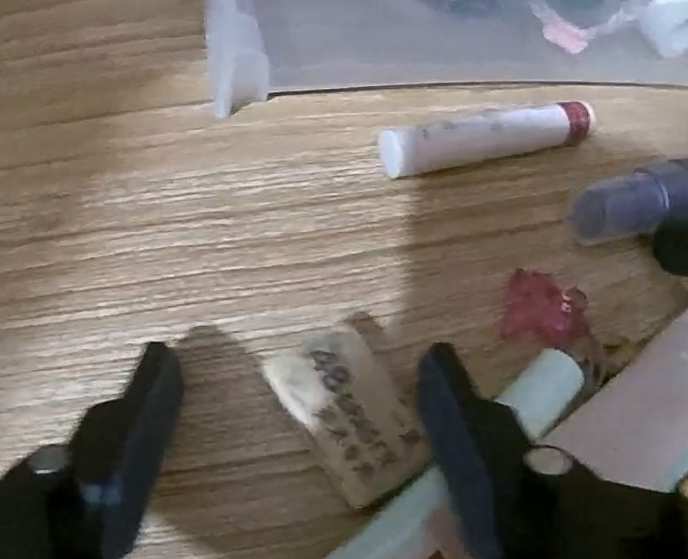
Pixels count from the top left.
Q1. What's the camera's distance to pixel column 117, row 514 in mm?
A1. 67 mm

Q2. What's the camera depth reading for pixel column 685, row 163 in mm?
A2. 158 mm

Q3. distance from pixel column 379, row 486 to pixel column 183, row 228 in mm?
A3. 85 mm

Q4. Is it more than 40 mm from the camera to pixel column 431, row 380? Return a boolean.
A4. true

Q5. Work out whether pixel column 183, row 228 or pixel column 379, row 486 is the more distant one.
A5. pixel column 183, row 228

Q6. What is the distance between the camera and pixel column 64, row 479 in mm?
A6. 67 mm

